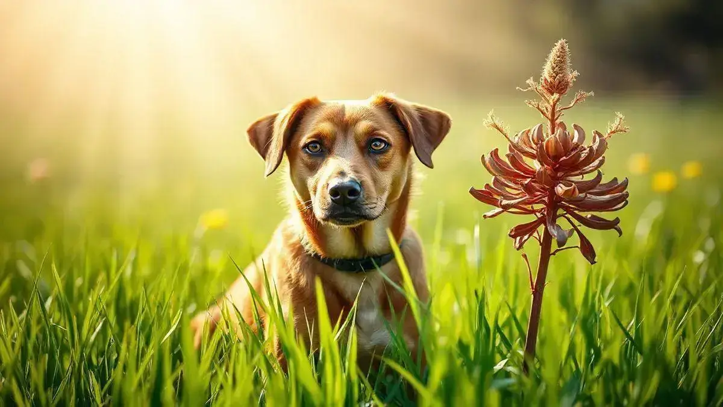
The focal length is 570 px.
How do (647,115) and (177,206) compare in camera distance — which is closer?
(177,206)

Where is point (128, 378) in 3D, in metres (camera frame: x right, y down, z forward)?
(-0.80, 0.60, 1.94)

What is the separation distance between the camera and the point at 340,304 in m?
3.00

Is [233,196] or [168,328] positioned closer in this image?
[168,328]

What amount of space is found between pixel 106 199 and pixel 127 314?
5.45 m

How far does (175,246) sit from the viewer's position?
439 cm

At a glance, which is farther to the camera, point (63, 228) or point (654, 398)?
point (63, 228)

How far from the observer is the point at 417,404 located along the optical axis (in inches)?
91.1

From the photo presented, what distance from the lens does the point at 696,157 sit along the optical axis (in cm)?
989

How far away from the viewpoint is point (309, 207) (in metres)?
3.20

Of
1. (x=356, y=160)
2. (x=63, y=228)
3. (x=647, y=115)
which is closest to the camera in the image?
(x=356, y=160)

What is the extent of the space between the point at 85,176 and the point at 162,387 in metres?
9.09

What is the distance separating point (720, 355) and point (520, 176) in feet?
4.10

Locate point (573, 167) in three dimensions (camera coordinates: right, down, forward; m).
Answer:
(0.68, -0.11, 1.81)

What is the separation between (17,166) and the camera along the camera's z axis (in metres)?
10.1

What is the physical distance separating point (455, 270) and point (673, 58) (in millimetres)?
15292

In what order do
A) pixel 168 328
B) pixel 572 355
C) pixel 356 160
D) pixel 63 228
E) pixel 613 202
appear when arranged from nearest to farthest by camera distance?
pixel 613 202, pixel 572 355, pixel 168 328, pixel 356 160, pixel 63 228

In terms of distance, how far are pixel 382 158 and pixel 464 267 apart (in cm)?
77

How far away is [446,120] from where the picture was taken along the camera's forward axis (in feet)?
11.3

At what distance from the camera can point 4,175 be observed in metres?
9.42

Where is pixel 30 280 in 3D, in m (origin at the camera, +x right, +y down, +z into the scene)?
(-2.10, 0.49, 3.59)

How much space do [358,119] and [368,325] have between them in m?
1.20

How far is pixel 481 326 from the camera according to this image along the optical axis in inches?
84.7
